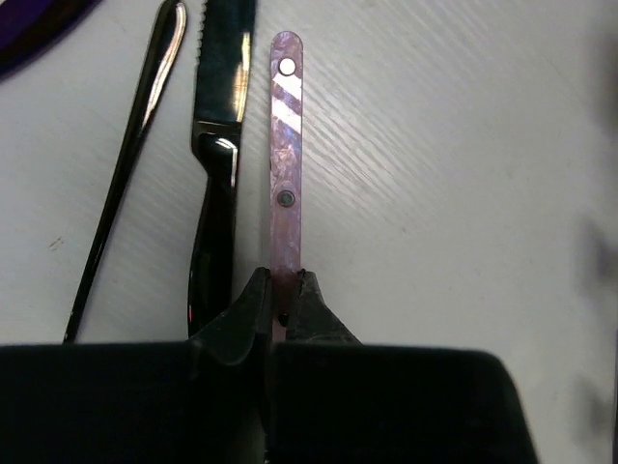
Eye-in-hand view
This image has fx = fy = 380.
Operator: Work out how far the spot at (155, 138) is from the camera's viewpoint. Report lengths in mm. A rough figure will do.
Robot: 143
Operator: Report the point-to-point distance between the spot at (564, 275) and the spot at (612, 308). Report lengths in mm. A rough figure will do.
Robot: 33
Operator: In the actual world, the spot at (155, 138) is how far from the spot at (37, 320)? Report lengths in mm. A rough figure will do.
Robot: 88
Operator: Q: distance between the spot at (225, 72) and the spot at (614, 187)? Report lengths in mm. A rough figure will do.
Robot: 174
Operator: Give me the range from the camera to the spot at (612, 308). Report lengths in mm. A rough figure will do.
Robot: 178
Operator: Tell me the distance from the viewpoint to the spot at (37, 320). Report lengths in mm. A rough figure will do.
Robot: 151
Operator: From where this photo was taken, how far away is the spot at (433, 116)? Report lengths in mm. A rough figure will do.
Robot: 153
Operator: Estimate how far from the lens the spot at (225, 72) is. Report lengths in mm. A rough figure will do.
Robot: 139
